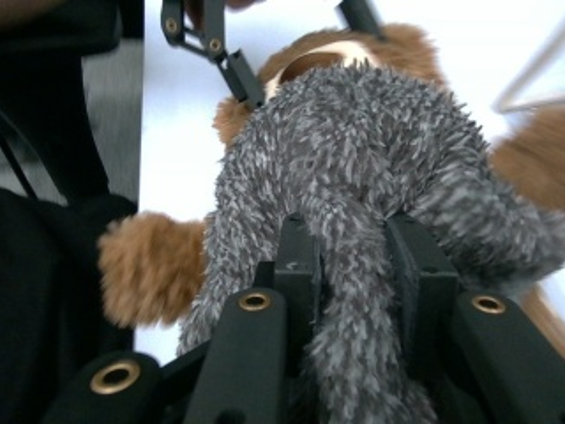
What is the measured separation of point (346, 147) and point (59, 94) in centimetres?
41.0

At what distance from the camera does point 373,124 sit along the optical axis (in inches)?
5.02

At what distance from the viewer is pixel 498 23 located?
37.7 centimetres

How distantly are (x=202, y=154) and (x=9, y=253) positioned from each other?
0.165 m

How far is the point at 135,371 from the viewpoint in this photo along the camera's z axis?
6.3 cm

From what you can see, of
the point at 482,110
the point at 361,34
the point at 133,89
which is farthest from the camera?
the point at 133,89

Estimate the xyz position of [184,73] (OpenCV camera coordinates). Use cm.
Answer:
(-9.2, -13.1, 36.9)

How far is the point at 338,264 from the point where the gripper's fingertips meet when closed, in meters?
0.023

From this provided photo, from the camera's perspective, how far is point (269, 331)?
0.216ft

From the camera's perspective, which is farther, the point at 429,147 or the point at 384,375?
the point at 429,147

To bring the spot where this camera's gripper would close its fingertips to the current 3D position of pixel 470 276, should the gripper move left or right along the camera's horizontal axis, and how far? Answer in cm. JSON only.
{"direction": "right", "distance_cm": 3.7}

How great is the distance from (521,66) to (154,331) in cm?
37.9

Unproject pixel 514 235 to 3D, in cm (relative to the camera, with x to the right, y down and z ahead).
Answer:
(6.2, 0.6, 9.8)

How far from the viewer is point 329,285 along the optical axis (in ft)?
0.289

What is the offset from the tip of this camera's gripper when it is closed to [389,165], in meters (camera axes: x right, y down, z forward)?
(0.016, -0.021, 0.006)

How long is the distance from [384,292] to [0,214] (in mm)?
352

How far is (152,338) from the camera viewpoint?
0.778 ft

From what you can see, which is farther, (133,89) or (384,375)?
(133,89)

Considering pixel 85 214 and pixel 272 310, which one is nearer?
pixel 272 310

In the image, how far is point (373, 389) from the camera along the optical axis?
7.3 cm

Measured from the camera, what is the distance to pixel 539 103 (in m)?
0.309

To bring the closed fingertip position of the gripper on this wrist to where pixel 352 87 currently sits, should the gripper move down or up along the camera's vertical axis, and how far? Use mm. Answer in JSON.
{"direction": "up", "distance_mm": 55}

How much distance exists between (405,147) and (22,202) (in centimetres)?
35.1

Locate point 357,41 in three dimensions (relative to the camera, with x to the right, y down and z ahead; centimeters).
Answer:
(4.4, -10.0, 22.3)

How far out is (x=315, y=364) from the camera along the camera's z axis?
7.7 centimetres

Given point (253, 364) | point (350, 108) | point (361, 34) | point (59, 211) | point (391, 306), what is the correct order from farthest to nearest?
point (59, 211)
point (361, 34)
point (350, 108)
point (391, 306)
point (253, 364)

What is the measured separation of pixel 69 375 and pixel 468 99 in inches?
14.86
